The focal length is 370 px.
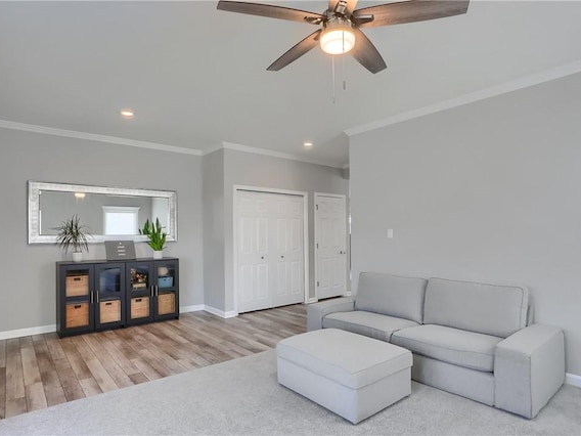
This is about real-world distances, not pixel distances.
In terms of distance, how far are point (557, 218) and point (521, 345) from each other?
47.5 inches

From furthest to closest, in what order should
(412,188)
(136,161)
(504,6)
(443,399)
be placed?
(136,161)
(412,188)
(443,399)
(504,6)

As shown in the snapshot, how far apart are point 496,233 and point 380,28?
219cm

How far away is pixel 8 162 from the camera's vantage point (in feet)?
14.3

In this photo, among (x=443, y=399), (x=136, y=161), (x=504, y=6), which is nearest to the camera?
(x=504, y=6)

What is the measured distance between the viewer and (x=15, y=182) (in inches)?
173

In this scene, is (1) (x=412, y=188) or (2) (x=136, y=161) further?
(2) (x=136, y=161)

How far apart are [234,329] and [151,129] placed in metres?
2.78

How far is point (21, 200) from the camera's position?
444 cm

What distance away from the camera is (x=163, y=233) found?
211 inches

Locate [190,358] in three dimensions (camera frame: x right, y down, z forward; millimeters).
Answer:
(-997, 1404, 3636)

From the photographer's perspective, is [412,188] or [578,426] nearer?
[578,426]

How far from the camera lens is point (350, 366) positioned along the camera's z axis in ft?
7.99

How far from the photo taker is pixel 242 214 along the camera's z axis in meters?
5.65

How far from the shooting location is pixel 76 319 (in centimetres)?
443

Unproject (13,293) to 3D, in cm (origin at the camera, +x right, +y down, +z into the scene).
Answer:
(-334, 91, 436)

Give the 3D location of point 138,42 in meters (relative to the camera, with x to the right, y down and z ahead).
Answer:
(-1.06, -1.23, 2.55)

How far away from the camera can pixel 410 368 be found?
9.32 feet

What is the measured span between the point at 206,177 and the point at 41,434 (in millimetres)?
4099

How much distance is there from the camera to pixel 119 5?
7.03 ft

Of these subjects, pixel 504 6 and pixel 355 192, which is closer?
pixel 504 6

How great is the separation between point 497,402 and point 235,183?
4129 millimetres

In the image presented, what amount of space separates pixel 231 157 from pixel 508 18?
3878 millimetres
